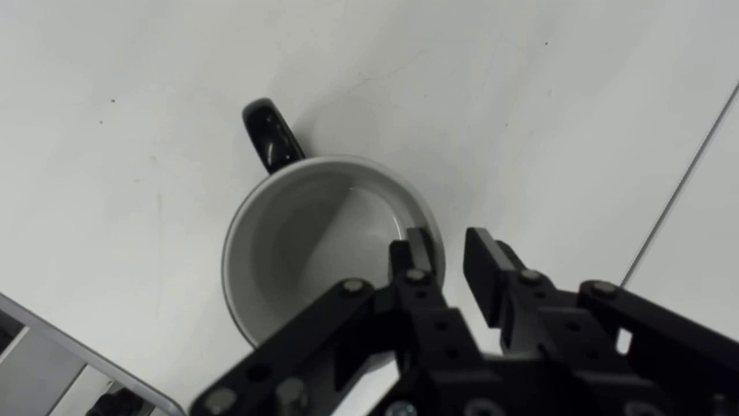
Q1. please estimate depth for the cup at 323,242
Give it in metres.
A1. roughly 0.216 m

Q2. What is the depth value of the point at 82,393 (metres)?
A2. roughly 0.265 m

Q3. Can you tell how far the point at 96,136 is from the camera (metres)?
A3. roughly 0.258 m

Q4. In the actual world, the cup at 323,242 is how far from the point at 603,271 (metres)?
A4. roughly 0.174 m

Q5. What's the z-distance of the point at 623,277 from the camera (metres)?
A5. roughly 0.260 m

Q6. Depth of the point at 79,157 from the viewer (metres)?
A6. roughly 0.258 m

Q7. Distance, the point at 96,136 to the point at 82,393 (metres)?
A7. roughly 0.160 m

